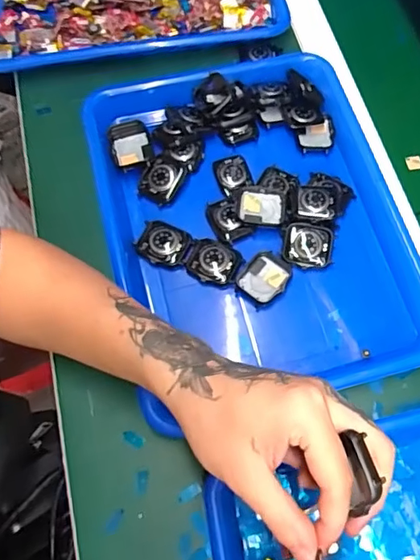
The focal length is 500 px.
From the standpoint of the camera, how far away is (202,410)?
28.0 centimetres

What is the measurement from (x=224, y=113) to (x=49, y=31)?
0.21m

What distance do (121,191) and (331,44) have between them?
0.37 meters

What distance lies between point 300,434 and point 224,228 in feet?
0.78

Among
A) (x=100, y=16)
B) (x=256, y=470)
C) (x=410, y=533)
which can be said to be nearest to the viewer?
(x=256, y=470)

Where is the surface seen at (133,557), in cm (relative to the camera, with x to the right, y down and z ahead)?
(-5.1, 19.7, 36.9)

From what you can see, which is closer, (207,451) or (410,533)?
(207,451)

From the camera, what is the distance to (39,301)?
35.7 cm

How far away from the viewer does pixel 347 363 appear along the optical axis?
0.40 meters

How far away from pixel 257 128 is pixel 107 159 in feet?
0.48

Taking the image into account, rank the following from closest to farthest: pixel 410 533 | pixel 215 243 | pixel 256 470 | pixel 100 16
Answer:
pixel 256 470 < pixel 410 533 < pixel 215 243 < pixel 100 16

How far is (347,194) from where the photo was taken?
17.93 inches

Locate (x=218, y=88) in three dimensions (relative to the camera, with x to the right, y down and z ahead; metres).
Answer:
(0.011, -0.191, 0.503)

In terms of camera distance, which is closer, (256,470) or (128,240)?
(256,470)

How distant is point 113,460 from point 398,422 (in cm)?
21.6

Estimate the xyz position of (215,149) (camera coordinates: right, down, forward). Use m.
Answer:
(0.008, -0.126, 0.487)

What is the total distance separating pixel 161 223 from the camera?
18.04 inches

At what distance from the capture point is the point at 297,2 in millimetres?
607

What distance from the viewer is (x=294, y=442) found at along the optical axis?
25.1cm

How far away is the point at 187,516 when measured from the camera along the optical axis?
0.37 meters

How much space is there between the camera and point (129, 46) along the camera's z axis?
517 millimetres

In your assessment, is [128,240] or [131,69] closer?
[128,240]

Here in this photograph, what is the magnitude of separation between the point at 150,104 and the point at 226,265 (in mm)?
189
